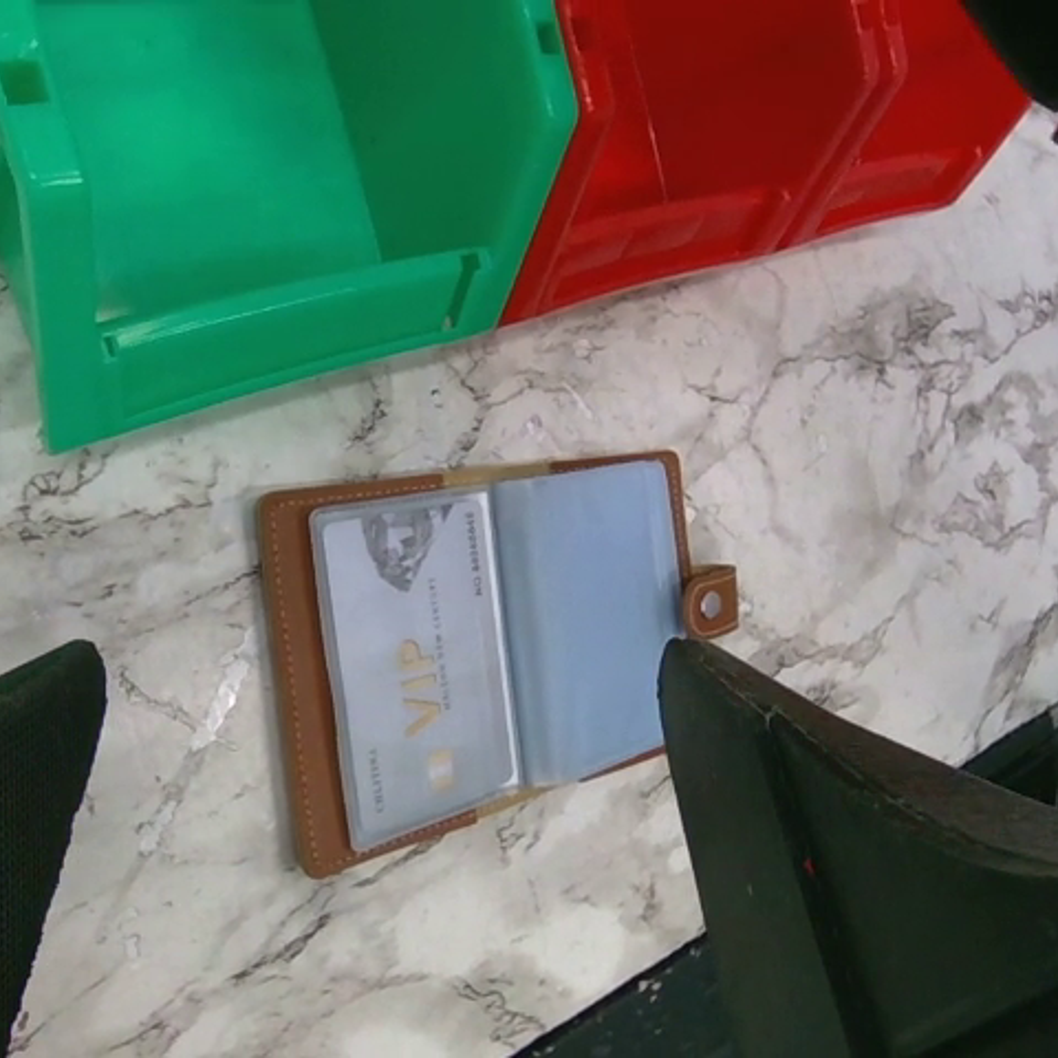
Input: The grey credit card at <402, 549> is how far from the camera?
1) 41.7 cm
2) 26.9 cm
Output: 2
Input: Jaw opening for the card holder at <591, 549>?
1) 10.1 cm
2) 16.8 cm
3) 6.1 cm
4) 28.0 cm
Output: 1
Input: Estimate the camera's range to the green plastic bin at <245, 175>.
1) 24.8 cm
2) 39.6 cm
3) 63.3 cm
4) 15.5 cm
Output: 1
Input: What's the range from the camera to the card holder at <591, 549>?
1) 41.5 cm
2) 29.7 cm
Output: 2
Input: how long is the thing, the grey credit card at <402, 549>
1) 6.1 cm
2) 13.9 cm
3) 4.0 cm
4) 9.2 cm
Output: 4
